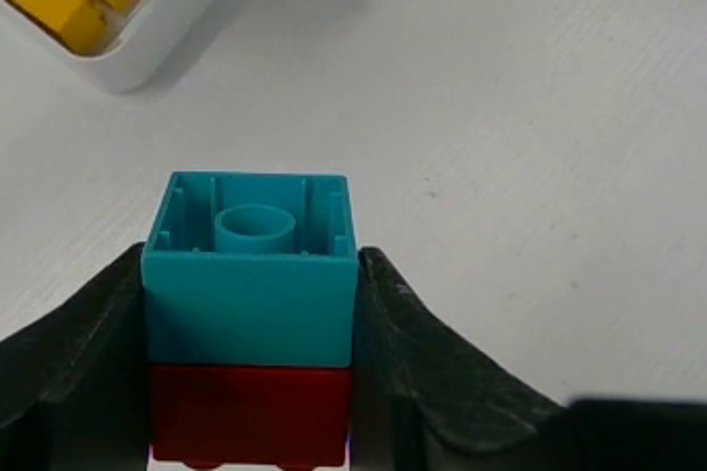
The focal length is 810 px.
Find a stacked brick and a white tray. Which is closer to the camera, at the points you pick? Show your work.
Stacked brick: pixel (249, 310), depth ≈ 11.8 cm
White tray: pixel (166, 38), depth ≈ 36.2 cm
Depths: 11.8 < 36.2
Closer: stacked brick
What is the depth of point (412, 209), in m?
0.347
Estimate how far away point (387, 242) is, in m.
0.345
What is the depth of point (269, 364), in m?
0.122
